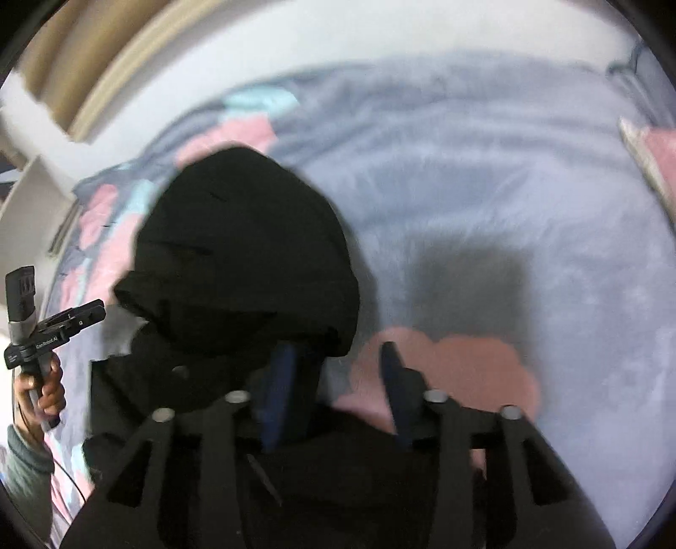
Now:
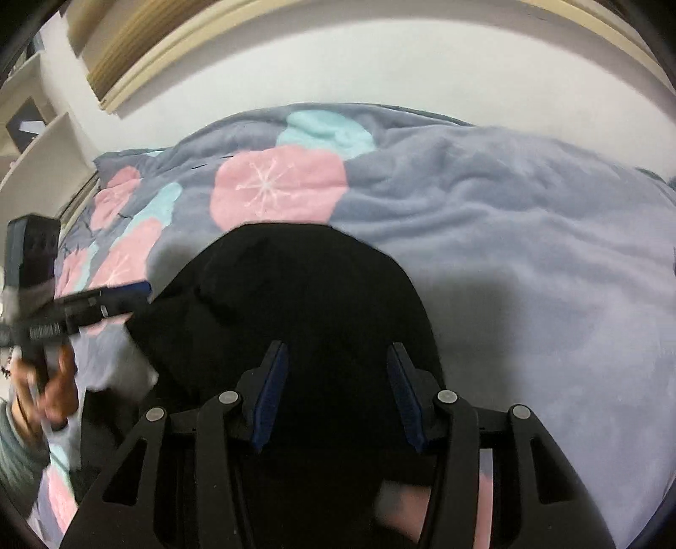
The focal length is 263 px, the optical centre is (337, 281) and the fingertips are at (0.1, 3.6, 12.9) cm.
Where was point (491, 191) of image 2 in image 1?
[389, 100]
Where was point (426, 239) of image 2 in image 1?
[335, 151]
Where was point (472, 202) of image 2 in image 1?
[373, 113]
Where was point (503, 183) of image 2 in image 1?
[400, 92]
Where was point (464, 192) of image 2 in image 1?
[365, 108]
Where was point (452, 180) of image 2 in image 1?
[356, 103]
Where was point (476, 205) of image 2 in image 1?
[377, 115]
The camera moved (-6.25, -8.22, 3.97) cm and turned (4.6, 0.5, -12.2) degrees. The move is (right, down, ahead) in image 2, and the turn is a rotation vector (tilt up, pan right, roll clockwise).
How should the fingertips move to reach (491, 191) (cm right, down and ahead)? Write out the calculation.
In image 1: (389, 100)
Lens distortion: too large to triangulate
Estimated depth ≈ 23.7 cm
Right of the camera ≈ 16.7 cm
Down from the camera ≈ -9.7 cm
From the fingertips = (right, down, depth) - fingertips = (16.7, -9.7, 23.7) - (0.1, 3.6, 12.9) = (16.6, -13.3, 10.8) cm
Is that point where the fingertips would close? no
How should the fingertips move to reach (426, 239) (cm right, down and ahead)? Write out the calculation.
In image 1: (335, 151)
Lens distortion: small
With the camera's turn undone = (335, 151) rotated by (-4.6, -0.5, 12.2) degrees = (357, 178)
Parallax in x = 357 - 426 = -69 px
Pixels from centre = 357 - 337 = 20 px
Depth = (focal length · move right - pixels from centre · move ahead) / parallax = (263 · (-6.25) - 20 · 3.97) / (-69) = (-1643.75 - 79.4) / (-69) = -1723.15 / (-69) = 25.0 cm
Right of the camera ≈ 8.8 cm
Down from the camera ≈ -4.1 cm
From the fingertips = (right, down, depth) - fingertips = (8.8, -4.1, 25.0) - (0.1, 3.6, 12.9) = (8.7, -7.7, 12.1) cm
Is that point where the fingertips would close? no
